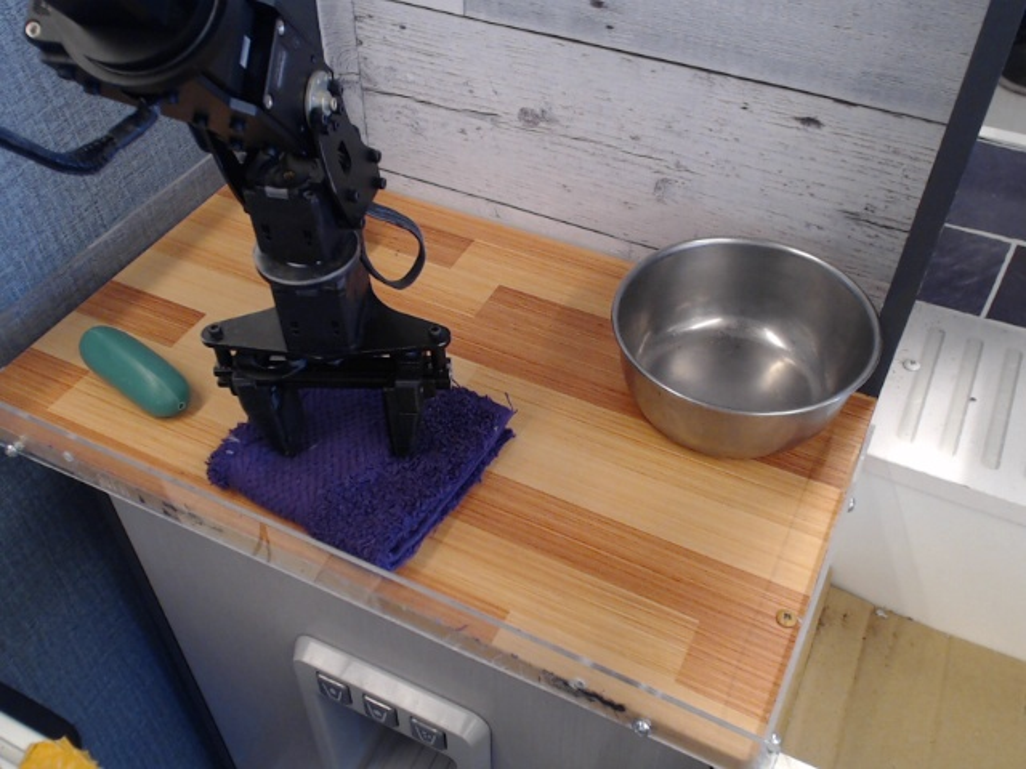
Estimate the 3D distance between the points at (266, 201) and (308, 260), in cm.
2.7
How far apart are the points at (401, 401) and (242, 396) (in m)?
0.067
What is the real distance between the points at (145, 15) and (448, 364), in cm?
20.7
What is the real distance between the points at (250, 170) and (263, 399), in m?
0.106
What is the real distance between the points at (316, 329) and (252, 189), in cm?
6.5
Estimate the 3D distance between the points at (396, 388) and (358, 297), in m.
0.041
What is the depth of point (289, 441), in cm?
44.2
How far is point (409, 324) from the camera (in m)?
0.405
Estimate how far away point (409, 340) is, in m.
0.398
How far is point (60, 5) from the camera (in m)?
0.233
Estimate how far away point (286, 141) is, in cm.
31.5
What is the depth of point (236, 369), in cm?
41.0
